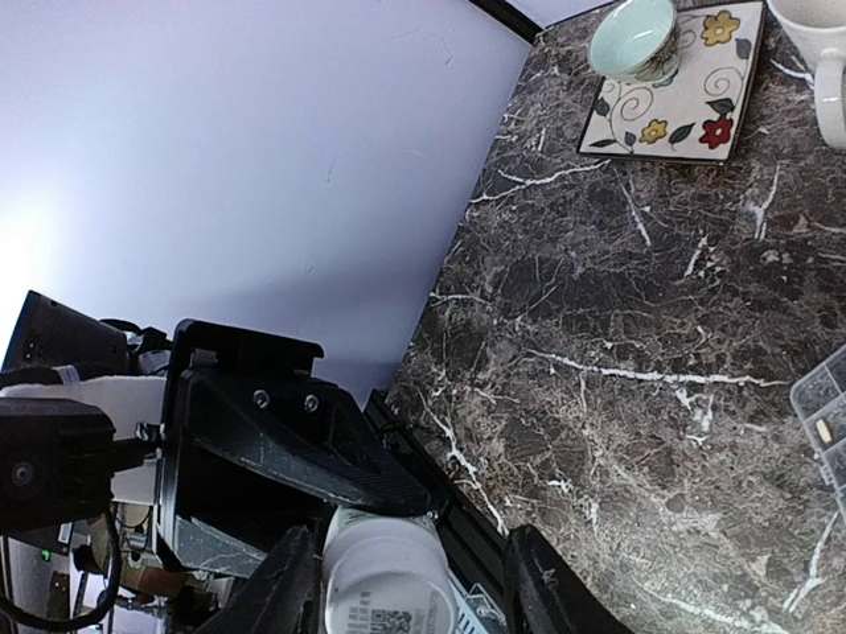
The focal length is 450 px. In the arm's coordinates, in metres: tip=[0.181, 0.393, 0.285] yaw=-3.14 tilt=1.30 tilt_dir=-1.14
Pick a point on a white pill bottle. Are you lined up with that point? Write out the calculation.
White pill bottle: pixel (386, 568)
Where the gripper would land if lowered straight down: (412, 547)
Offset right in the picture ≈ 0.013 m, ignoring height (the point only appears left of the landing spot because of the viewpoint)
Offset up in the picture ≈ -0.006 m
Picture right, in the arm's axes = (cos(yaw), sin(yaw)) = (cos(-3.14), sin(-3.14)) = (-1.000, -0.002)
Picture up, in the arm's axes = (-sin(yaw), cos(yaw)) = (0.002, -1.000)
Move = offset right × picture right + offset up × picture up = 0.013 × (-1.000, -0.002) + (-0.006) × (0.002, -1.000) = (-0.013, 0.006) m
Goal = tip + move = (0.181, 0.393) + (-0.013, 0.006) = (0.168, 0.399) m
Length of the move = √((-0.013)² + 0.006²) = 0.014 m
Lined up (within 0.02 m)? 0.014 < 0.02, so yes
